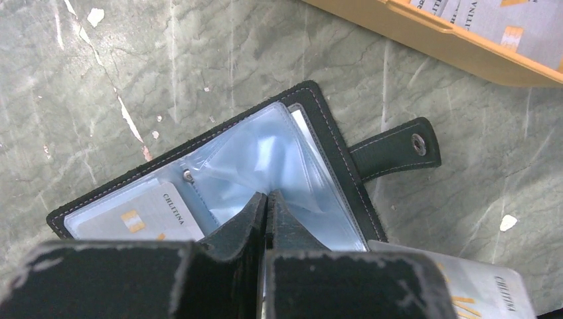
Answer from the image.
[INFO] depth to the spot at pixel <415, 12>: 0.096 m
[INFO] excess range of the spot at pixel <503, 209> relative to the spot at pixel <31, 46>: 0.025 m
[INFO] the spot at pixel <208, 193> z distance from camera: 0.154 m
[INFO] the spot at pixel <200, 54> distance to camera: 0.139 m
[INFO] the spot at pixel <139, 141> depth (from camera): 0.149 m
